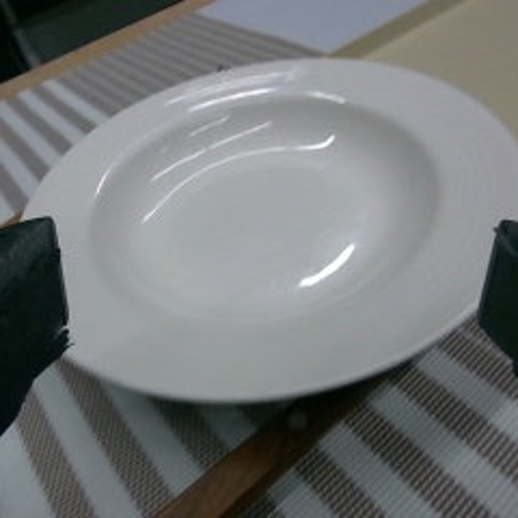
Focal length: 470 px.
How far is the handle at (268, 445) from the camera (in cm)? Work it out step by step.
Real span ~ 1.5 cm
Endpoints: (256, 431), (288, 469)
Apparent span = sqrt((288 - 256)**2 + (469 - 431)**2) = 50 px
Distance = focal length * real span / apparent span = 470 * 1.5 / 50 = 14.1 cm
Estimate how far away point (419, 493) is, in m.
0.136
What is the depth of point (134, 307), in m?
0.176
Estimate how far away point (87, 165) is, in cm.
23.5
